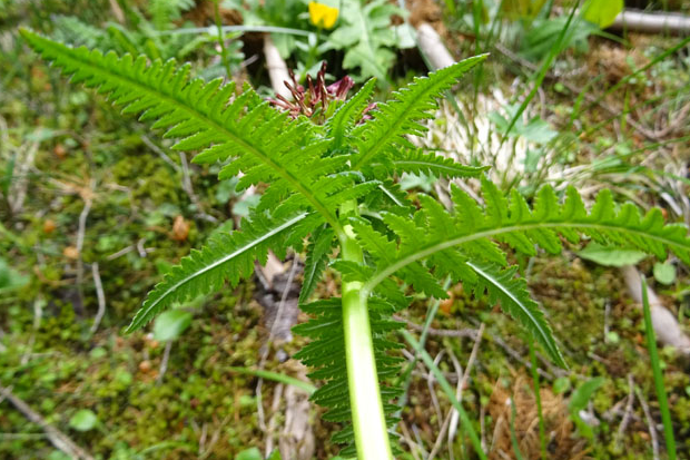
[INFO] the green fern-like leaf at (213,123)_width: 2.1 centimeters
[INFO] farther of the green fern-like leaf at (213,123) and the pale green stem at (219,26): The pale green stem
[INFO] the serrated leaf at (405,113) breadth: 1.3 centimeters
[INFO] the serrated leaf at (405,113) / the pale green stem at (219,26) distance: 14.8 centimeters
